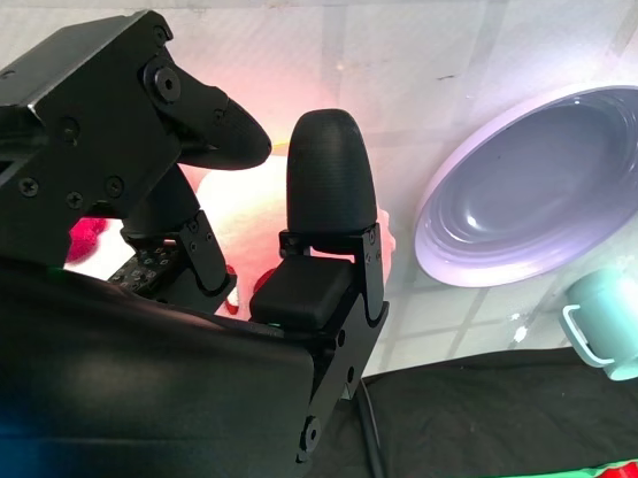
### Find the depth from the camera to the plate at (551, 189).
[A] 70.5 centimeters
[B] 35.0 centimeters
B

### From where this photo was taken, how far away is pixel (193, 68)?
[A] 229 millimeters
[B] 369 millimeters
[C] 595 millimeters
A

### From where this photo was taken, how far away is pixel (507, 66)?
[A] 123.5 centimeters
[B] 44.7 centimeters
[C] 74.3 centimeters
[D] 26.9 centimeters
D

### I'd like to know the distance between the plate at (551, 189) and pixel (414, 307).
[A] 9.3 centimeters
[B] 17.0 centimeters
B

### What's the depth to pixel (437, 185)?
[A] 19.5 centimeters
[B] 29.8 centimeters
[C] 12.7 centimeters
B

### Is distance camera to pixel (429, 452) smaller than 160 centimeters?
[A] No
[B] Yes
B

